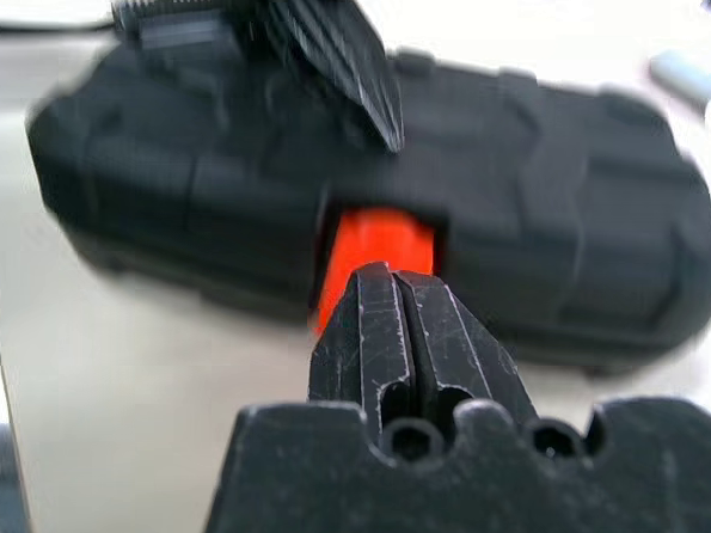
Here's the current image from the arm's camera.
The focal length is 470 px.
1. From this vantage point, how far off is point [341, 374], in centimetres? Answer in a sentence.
It's roughly 6.5 cm from the lens.
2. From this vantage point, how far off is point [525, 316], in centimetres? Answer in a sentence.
It's roughly 14.3 cm from the lens.
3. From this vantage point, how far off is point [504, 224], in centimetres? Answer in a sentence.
It's roughly 13.2 cm from the lens.
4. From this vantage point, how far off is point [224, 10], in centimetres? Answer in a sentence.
It's roughly 16.6 cm from the lens.
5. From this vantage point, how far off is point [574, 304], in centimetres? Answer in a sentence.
It's roughly 13.8 cm from the lens.
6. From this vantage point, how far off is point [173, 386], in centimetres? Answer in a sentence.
It's roughly 14.9 cm from the lens.
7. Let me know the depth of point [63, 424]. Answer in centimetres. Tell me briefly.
13.8 cm.
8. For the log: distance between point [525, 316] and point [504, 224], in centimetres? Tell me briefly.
approx 3.1 cm
